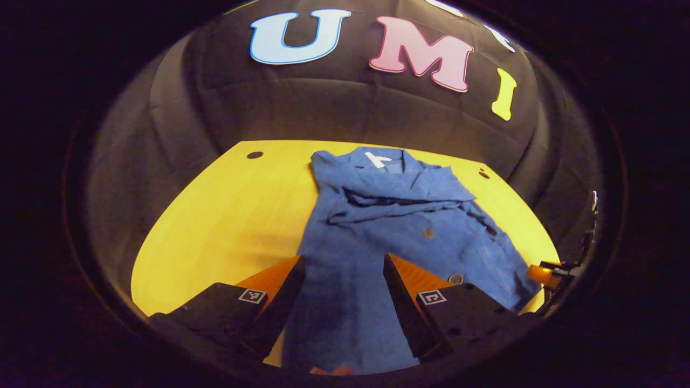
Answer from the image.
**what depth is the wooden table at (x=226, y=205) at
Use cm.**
27.8

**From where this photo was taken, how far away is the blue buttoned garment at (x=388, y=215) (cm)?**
27.6

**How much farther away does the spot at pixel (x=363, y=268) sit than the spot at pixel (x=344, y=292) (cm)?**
3.0

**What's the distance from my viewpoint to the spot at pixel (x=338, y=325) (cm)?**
13.4

